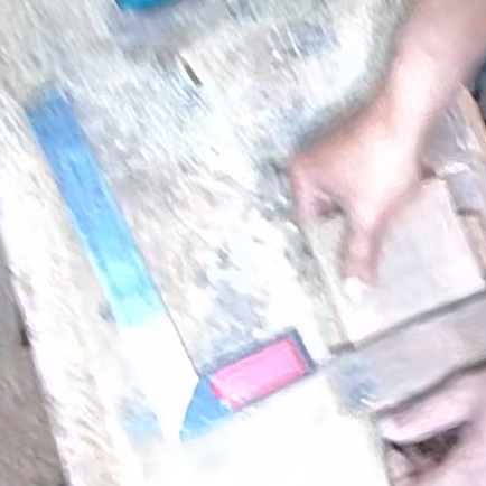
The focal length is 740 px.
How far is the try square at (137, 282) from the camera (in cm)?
60.1
